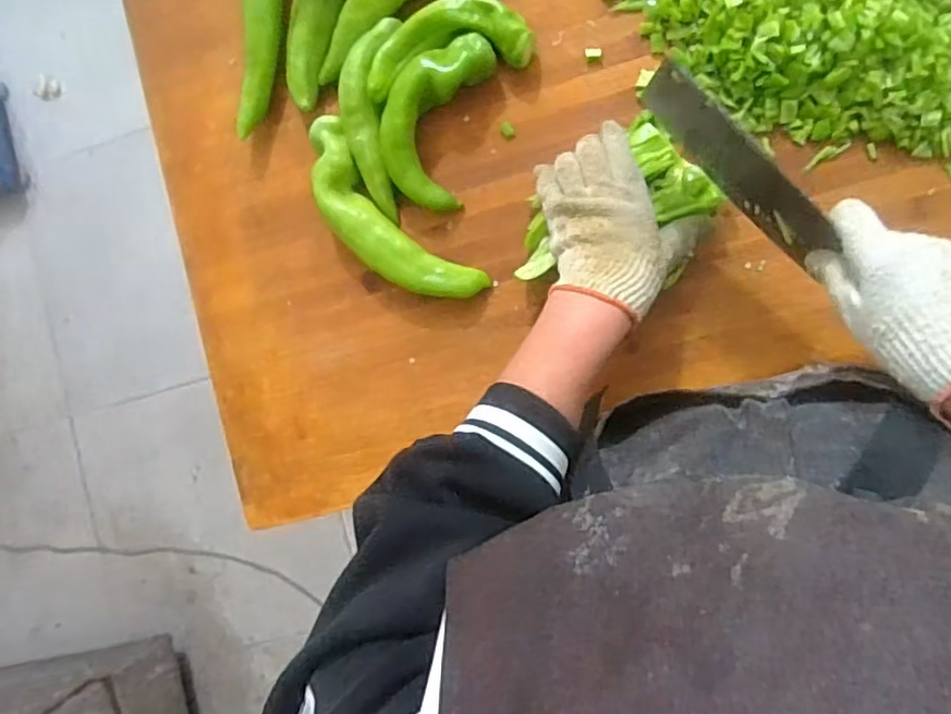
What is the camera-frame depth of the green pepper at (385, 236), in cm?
55.7
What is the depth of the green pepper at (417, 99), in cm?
54.8
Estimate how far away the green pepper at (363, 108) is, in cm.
55.7
